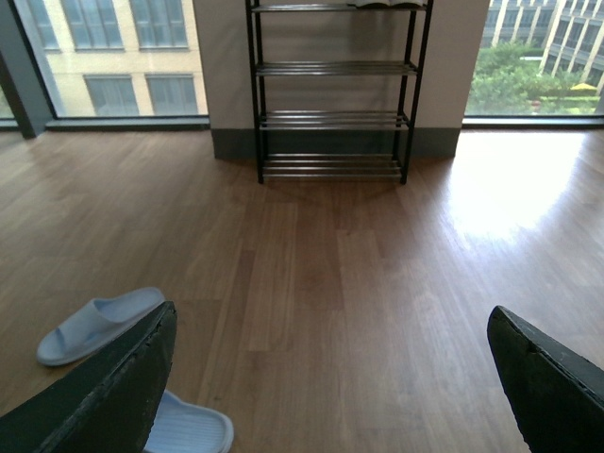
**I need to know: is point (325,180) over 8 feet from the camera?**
No.

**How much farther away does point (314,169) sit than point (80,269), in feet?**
Approximately 1.5 feet.

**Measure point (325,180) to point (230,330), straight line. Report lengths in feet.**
Approximately 2.3 feet.

